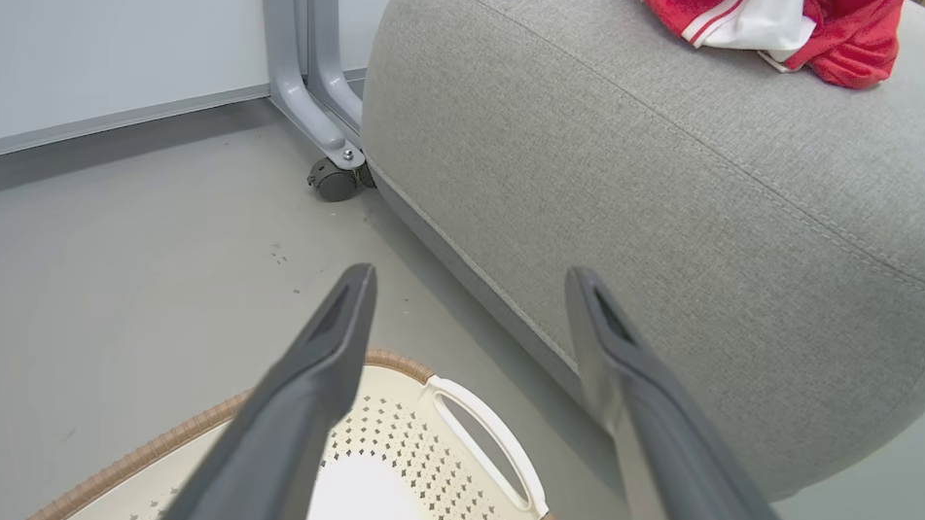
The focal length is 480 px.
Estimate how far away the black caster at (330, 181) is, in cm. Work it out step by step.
True size ≈ 6.5 cm
Edge pixels: (310, 172), (355, 193)
Apparent size = √((355 - 310)² + (193 - 172)²) = 50 px
Distance from the camera = focal length × true size / apparent size = 480 × 6.5 / 50 = 62.4 cm
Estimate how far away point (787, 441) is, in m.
0.308
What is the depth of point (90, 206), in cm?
56.7
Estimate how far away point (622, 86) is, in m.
0.333
